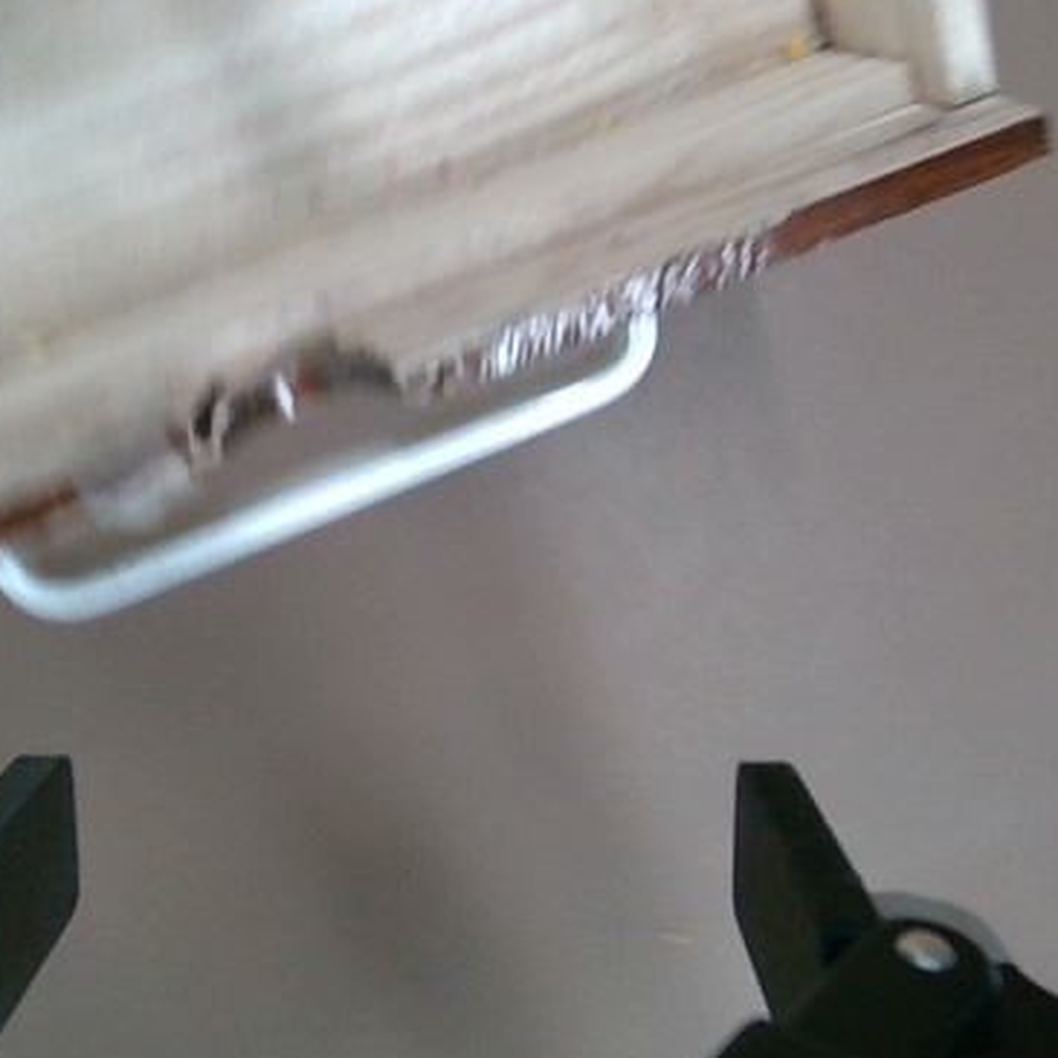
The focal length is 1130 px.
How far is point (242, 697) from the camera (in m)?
0.438
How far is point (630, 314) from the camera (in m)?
0.225
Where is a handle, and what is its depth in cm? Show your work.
Location: (462, 433)
Edge pixels: (4, 596), (644, 370)
Size in pixels = sqrt((644 - 4)^2 + (596 - 370)^2) = 679 px
Actual size ≈ 16.1 cm
Depth = focal length * actual size / size in pixels = 1130 * 16.1 / 679 = 26.8 cm
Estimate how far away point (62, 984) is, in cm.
46.7
